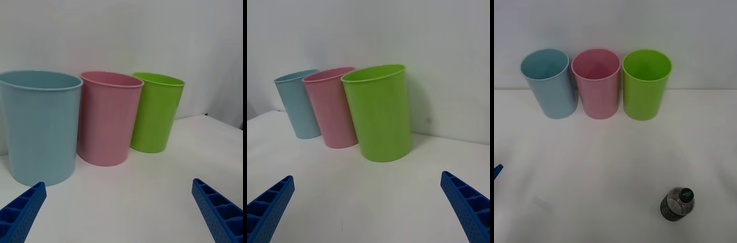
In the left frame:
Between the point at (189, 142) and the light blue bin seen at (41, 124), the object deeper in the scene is the point at (189, 142).
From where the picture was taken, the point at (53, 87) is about 49.8 centimetres away.
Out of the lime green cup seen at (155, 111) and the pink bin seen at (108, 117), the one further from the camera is the lime green cup.
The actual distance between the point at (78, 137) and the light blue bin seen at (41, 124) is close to 17.7 centimetres.
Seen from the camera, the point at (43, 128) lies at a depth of 38.4 centimetres.
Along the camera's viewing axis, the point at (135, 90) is 47.7 centimetres out.
